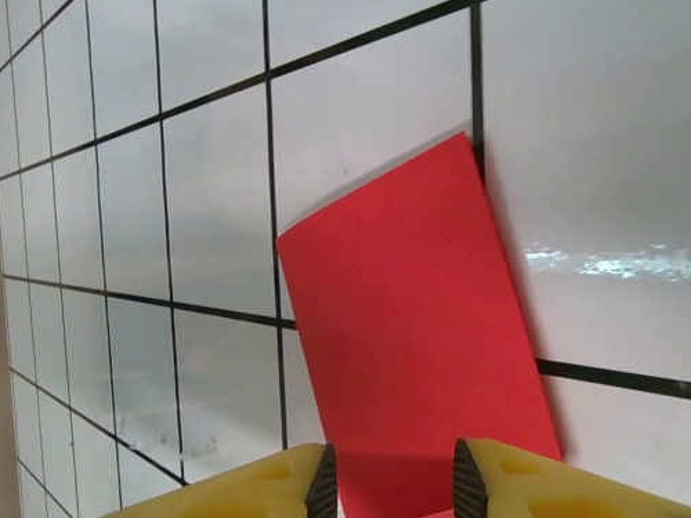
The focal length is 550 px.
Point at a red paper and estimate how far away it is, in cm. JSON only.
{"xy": [413, 332], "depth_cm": 17.2}
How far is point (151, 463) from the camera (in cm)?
33.2
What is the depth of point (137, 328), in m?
0.331
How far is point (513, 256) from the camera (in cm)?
14.7
